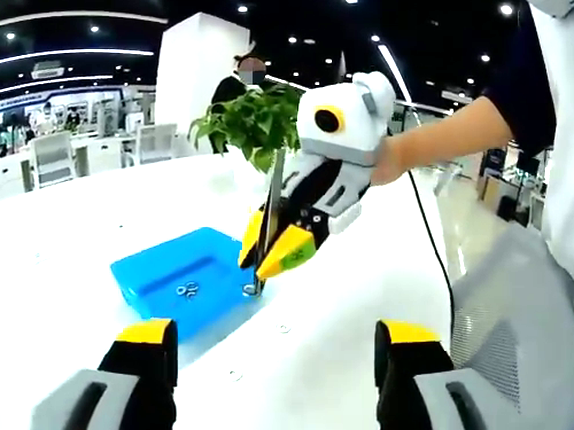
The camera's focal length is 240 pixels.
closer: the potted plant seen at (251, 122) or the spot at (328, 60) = potted plant seen at (251, 122)
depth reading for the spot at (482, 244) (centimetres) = 252.9
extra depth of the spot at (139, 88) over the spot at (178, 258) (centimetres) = 425.5
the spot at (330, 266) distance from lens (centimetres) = 38.7
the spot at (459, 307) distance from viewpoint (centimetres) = 30.6
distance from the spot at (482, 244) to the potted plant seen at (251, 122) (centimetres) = 345.9
